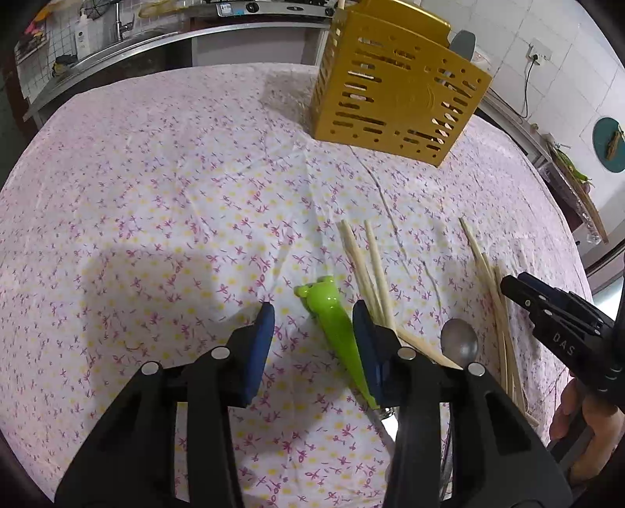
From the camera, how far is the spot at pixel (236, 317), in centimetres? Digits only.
12.4
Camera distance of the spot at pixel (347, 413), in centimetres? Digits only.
10.9
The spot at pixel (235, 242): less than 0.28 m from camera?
yes
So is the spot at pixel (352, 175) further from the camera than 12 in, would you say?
no
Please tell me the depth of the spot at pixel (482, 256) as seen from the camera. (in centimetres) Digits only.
18.4
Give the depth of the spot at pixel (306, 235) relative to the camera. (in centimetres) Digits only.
15.8
